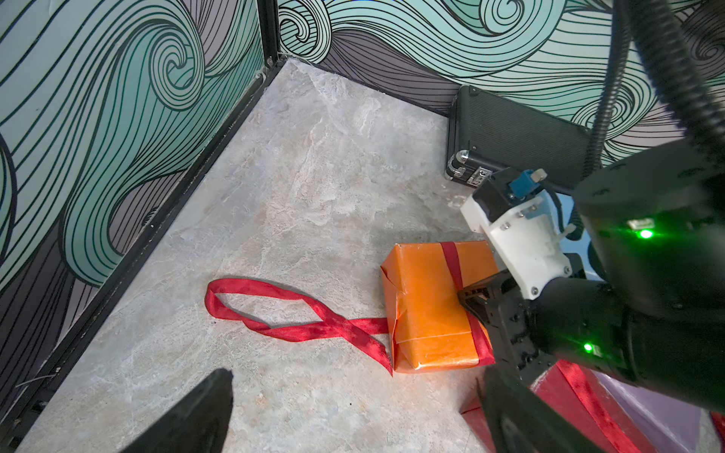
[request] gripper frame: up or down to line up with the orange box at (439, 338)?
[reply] down
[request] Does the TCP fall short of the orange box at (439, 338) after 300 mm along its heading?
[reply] no
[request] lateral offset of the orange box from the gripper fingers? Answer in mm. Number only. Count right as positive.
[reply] +87
